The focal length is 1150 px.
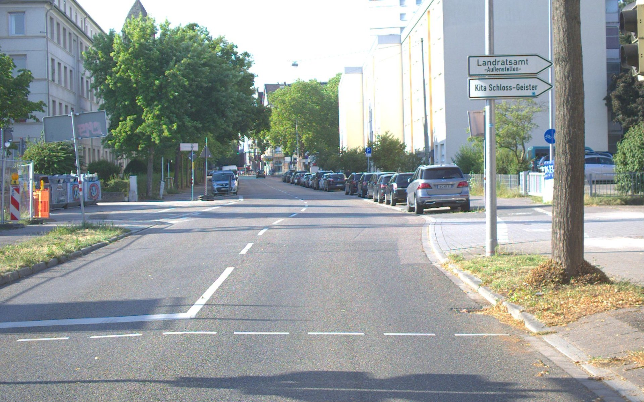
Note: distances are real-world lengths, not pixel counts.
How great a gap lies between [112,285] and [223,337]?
587cm

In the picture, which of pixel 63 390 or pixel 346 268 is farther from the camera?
pixel 346 268

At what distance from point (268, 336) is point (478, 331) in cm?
207

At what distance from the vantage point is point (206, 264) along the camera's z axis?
62.0 feet

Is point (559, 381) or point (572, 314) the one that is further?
point (572, 314)

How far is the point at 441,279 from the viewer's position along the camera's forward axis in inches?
634

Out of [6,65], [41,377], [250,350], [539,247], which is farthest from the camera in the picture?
[6,65]

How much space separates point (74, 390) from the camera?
8.23 m

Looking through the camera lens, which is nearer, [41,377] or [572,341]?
[41,377]

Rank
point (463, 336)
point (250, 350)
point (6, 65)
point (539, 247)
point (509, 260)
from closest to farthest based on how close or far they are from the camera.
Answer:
1. point (250, 350)
2. point (463, 336)
3. point (509, 260)
4. point (539, 247)
5. point (6, 65)

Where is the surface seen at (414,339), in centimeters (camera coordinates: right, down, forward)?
(88, 132, 1069)

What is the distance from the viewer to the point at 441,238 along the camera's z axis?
76.4ft

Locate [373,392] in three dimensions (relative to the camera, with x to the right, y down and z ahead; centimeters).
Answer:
(38, 138, 818)

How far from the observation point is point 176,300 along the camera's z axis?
13864 mm

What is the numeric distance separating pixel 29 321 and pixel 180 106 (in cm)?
5553

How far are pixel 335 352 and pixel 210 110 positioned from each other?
200 ft

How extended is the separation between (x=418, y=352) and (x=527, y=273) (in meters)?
6.11

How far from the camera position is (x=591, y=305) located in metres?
11.8

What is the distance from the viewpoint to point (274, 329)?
448 inches

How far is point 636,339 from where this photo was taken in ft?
32.5

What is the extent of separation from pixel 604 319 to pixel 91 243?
15.2 meters

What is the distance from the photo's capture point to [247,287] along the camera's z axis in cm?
1516

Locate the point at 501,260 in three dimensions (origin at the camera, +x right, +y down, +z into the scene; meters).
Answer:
(2.78, 0.96, 17.56)
